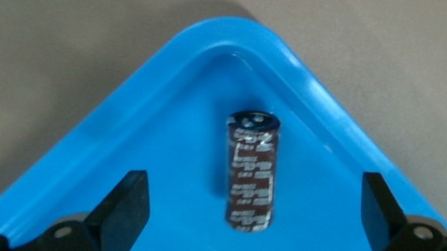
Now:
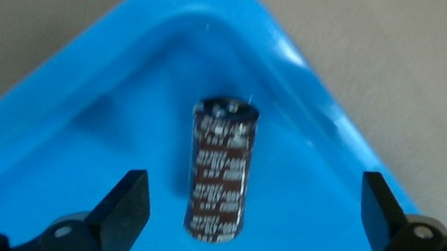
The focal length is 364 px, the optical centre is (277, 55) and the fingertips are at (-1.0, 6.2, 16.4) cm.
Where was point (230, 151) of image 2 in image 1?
[259, 155]
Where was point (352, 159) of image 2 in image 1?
[362, 156]
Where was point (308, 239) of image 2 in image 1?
[330, 227]
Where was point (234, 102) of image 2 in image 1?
[259, 115]
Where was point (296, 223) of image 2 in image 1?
[320, 214]
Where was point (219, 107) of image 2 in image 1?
[247, 120]
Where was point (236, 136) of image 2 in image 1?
[263, 142]
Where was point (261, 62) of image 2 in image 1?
[279, 79]
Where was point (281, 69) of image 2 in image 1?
[296, 84]
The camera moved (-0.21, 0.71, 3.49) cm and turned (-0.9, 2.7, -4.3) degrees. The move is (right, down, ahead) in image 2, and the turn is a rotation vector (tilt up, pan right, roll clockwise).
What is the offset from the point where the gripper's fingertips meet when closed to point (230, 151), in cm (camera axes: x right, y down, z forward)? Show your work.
Same point in image 1: (259, 155)
Lens distortion: small
Corrected for the turn = (259, 155) rotated by (0.9, -2.7, 4.3) degrees = (235, 147)
Shift in x = 235 - 230 = 5 px, too small to triangulate
Estimated depth ≈ 15.5 cm
Right of the camera = (x - centre x) × depth / focal length = (230 - 277) × 15.5 / 364 = -2.0 cm
Down from the camera = (y - centre y) × depth / focal length = (151 - 55) × 15.5 / 364 = 4.1 cm
Offset = (right, down, depth) - fingertips = (-2.0, 4.1, 15.5) - (-1.0, 6.2, 16.4) = (-1.0, -2.1, -0.9) cm
Is that point where the fingertips would close? no
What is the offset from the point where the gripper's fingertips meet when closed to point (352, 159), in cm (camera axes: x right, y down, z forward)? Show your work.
Same point in image 1: (362, 156)
Lens distortion: small
Corrected for the turn = (362, 156) rotated by (0.9, -2.7, 4.3) degrees = (336, 154)
Shift in x = 336 - 352 = -16 px
Pixels from centre = 336 - 277 = 59 px
Depth = (focal length × move right - pixels from centre × move ahead) / shift = (364 × (-0.21) - 59 × 3.49) / (-16) = (-76.44 - 205.91) / (-16) = -282.35 / (-16) = 17.6 cm
Right of the camera = (x - centre x) × depth / focal length = (352 - 277) × 17.6 / 364 = 3.6 cm
Down from the camera = (y - centre y) × depth / focal length = (159 - 55) × 17.6 / 364 = 5.0 cm
Offset = (right, down, depth) - fingertips = (3.6, 5.0, 17.6) - (-1.0, 6.2, 16.4) = (4.6, -1.2, 1.2) cm
Is that point where the fingertips would close? maybe
